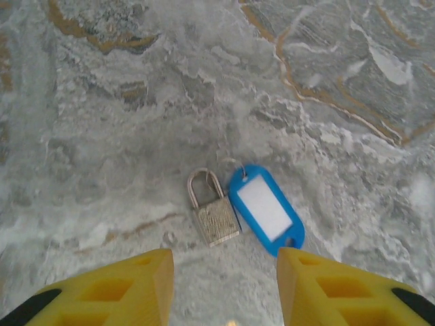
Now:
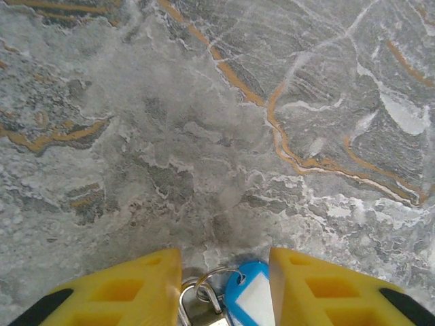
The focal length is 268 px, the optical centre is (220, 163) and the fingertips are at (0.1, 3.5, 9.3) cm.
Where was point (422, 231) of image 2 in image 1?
[404, 170]
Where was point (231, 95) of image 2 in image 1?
[249, 31]
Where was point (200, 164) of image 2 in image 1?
[221, 79]
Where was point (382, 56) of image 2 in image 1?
[371, 17]
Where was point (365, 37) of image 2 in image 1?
[358, 1]
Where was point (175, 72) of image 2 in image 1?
[209, 8]
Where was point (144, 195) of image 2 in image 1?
[176, 96]
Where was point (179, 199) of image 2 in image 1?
[202, 104]
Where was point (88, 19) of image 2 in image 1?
out of view
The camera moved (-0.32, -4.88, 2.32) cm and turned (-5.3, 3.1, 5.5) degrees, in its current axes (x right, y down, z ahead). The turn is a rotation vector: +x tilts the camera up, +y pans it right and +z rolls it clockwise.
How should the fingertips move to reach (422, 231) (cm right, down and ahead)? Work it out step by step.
Match in image 1: (404, 170)
Lens distortion: small
With the camera's turn undone = (404, 170) rotated by (5.3, -3.1, -5.5) degrees = (383, 129)
Disparity in y = 129 − 231 = -102 px
Pixels from centre = 129 − 163 = -34 px
Depth = (focal length × move down − pixels from centre × move ahead) / disparity = (268 × (-4.88) − (-34) × 2.32) / (-102) = (-1307.84 − (-78.88)) / (-102) = -1228.96 / (-102) = 12.0 cm
Right of the camera ≈ 9.2 cm
Down from the camera ≈ 3.1 cm
From the fingertips = (right, down, depth) − fingertips = (9.2, 3.1, 12.0) − (0.1, 3.5, 9.3) = (9.1, -0.4, 2.7) cm
Between the fingers? no
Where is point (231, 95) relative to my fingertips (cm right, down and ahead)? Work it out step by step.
Match in image 1: (249, 31)
Lens distortion: small
With the camera's turn undone = (249, 31) rotated by (5.3, -3.1, -5.5) degrees = (221, -2)
Disparity in y = -2 − 95 = -97 px
Pixels from centre = -2 − 163 = -165 px
Depth = (focal length × move down − pixels from centre × move ahead) / disparity = (268 × (-4.88) − (-165) × 2.32) / (-97) = (-1307.84 − (-382.8)) / (-97) = -925.04 / (-97) = 9.5 cm
Right of the camera = (x − centre x) × depth / focal length = (231 − 220) × 9.5 / 268 = 0.4 cm
Down from the camera = (y − centre y) × depth / focal length = (95 − 163) × 9.5 / 268 = -2.4 cm
From the fingertips = (right, down, depth) − fingertips = (0.4, -2.4, 9.5) − (0.1, 3.5, 9.3) = (0.3, -5.9, 0.2) cm
Between the fingers? no
